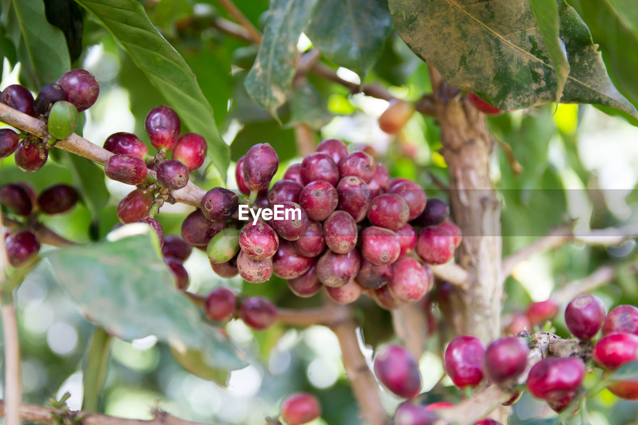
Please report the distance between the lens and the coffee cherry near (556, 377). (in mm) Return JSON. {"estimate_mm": 183}
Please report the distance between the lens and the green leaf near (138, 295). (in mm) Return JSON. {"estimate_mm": 172}
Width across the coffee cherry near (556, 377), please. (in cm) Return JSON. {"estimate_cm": 1.2}
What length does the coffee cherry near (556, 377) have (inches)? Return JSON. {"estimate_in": 0.7}
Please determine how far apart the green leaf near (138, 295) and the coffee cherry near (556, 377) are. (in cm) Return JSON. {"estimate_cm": 11.6}
